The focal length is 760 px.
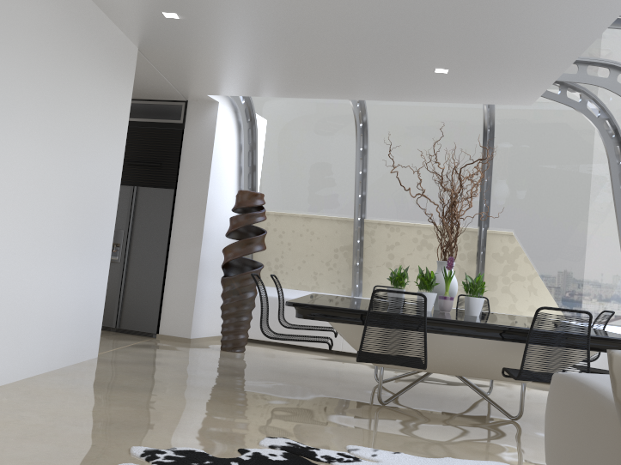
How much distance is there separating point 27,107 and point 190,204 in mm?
4178

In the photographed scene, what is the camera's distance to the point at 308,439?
4485 millimetres

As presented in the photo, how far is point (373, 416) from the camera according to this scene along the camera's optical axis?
5.47 metres

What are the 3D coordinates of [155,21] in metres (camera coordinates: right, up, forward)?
(-1.29, 1.76, 6.27)

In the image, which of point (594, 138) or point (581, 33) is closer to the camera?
point (581, 33)

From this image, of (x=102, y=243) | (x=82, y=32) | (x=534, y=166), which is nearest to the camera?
(x=82, y=32)

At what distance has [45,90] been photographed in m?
5.28

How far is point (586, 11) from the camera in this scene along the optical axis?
5.04m

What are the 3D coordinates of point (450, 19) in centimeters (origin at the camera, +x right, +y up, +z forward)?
(102, 155, 547)

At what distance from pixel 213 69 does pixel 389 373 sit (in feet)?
12.0

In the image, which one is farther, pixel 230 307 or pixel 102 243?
pixel 230 307

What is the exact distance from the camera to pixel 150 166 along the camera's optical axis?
9.37 meters

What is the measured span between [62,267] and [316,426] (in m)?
2.44

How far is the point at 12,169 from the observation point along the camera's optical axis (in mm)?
4941

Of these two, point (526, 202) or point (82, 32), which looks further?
point (526, 202)

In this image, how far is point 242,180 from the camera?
9.89 metres

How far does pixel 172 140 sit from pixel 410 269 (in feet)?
11.1

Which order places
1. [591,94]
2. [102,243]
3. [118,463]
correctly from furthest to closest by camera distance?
[591,94]
[102,243]
[118,463]

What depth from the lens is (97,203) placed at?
656 centimetres

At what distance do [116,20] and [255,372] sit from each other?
3361mm

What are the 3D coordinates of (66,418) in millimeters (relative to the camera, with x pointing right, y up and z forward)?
(-1384, -1054, 4378)

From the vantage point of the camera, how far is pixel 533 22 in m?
5.35

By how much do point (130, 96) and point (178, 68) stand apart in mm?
843
